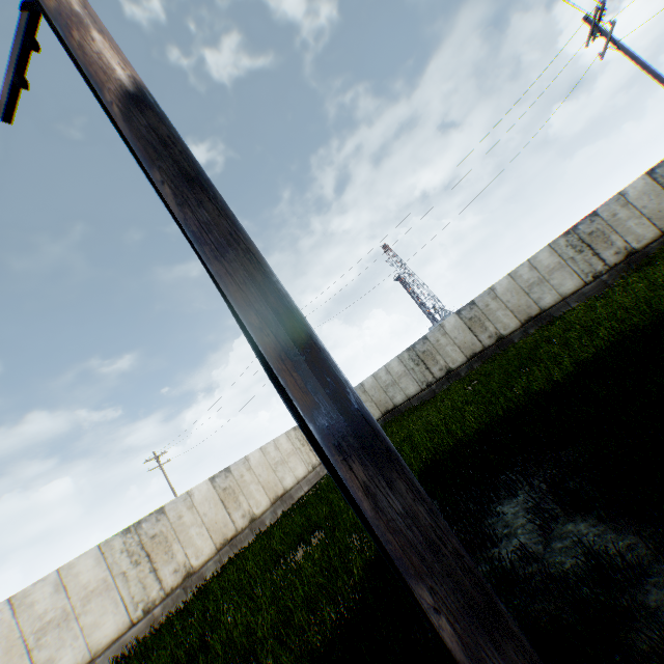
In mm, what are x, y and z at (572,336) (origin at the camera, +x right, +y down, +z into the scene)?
(7862, 153, 10867)

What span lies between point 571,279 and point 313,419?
70.7 feet

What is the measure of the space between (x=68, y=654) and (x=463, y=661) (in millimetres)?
15079

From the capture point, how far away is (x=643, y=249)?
53.9 ft

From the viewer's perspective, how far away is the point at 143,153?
143 cm

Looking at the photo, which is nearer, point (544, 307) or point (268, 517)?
point (268, 517)

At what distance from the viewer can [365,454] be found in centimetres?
107

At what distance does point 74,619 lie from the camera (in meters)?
10.5

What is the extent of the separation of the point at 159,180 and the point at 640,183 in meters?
22.7

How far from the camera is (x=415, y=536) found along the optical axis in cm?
101

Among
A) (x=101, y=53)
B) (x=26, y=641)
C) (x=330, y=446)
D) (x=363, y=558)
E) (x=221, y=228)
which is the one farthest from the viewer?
(x=26, y=641)

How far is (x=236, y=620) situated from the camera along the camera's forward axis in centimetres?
677

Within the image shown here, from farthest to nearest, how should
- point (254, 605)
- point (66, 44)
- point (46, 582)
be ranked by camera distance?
point (46, 582)
point (254, 605)
point (66, 44)

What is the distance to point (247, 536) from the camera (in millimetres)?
15750

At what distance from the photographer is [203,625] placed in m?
8.52

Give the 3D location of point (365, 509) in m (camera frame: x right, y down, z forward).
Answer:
(0.11, 0.58, 1.08)

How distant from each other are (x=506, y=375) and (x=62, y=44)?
13463 mm

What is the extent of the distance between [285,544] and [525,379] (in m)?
8.86

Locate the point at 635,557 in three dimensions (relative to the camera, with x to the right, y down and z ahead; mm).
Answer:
(2557, 1901, 2797)

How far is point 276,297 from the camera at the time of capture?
1233 millimetres

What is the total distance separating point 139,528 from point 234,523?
4.23m

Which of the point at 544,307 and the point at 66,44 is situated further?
the point at 544,307
